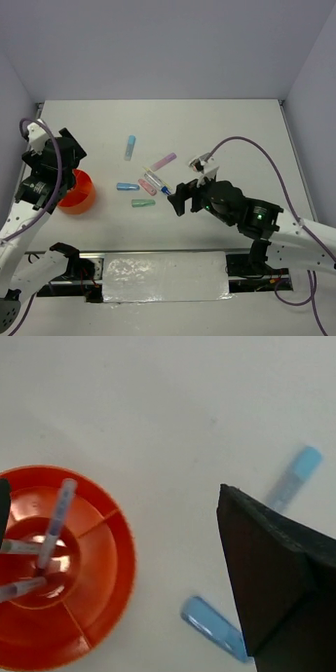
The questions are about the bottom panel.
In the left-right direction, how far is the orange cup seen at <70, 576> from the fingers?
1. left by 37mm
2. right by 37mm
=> 1.
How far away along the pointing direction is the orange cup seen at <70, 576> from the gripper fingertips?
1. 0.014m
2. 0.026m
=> 2.
